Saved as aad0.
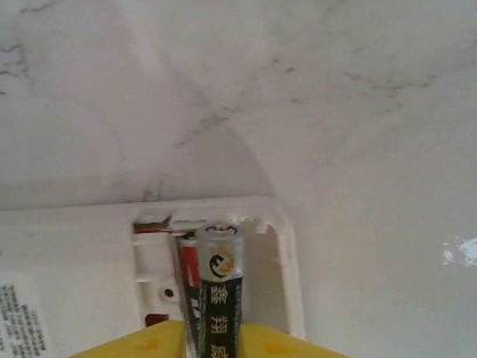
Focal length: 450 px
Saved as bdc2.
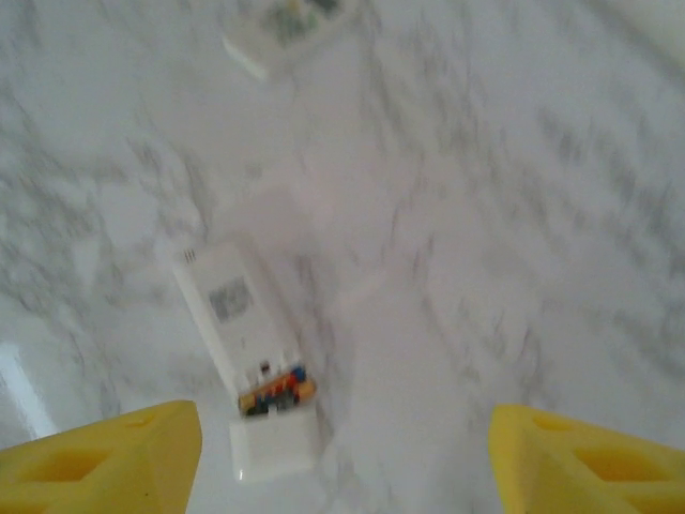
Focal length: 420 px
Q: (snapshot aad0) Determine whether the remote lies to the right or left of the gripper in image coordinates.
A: left
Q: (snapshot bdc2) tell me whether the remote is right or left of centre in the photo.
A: left
